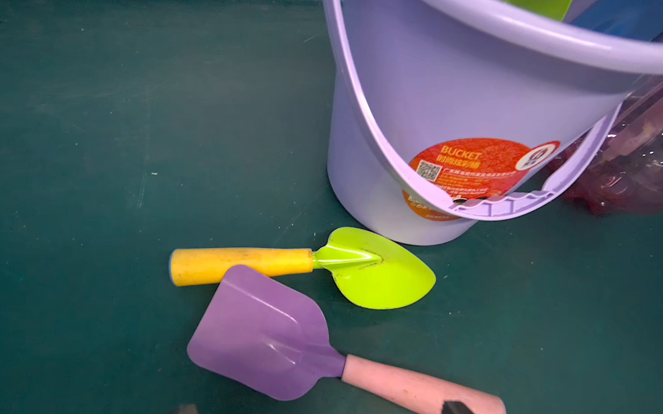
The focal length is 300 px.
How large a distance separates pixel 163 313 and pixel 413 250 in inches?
7.96

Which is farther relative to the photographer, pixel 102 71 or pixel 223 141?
pixel 102 71

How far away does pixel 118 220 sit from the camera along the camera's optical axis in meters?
0.229

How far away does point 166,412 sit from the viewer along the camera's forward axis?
0.166 m

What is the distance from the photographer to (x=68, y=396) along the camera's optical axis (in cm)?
16.1

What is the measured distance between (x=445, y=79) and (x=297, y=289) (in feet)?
0.526

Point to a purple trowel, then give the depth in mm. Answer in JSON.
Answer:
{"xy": [263, 332], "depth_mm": 194}

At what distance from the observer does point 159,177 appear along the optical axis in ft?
0.848

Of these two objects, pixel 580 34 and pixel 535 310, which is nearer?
pixel 580 34

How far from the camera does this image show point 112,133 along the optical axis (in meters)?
0.276

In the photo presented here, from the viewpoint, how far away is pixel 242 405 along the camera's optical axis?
0.576 feet

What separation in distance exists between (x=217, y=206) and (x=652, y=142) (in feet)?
1.238

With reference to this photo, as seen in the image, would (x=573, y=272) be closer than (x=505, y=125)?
No

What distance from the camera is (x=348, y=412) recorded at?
0.185 m

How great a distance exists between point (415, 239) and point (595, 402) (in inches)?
6.82

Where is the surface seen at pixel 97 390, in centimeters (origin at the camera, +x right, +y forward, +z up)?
(-14.2, 16.5, -10.3)

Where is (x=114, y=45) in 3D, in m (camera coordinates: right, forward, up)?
(-0.248, 0.349, 0.171)

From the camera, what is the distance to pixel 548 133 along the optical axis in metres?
0.155
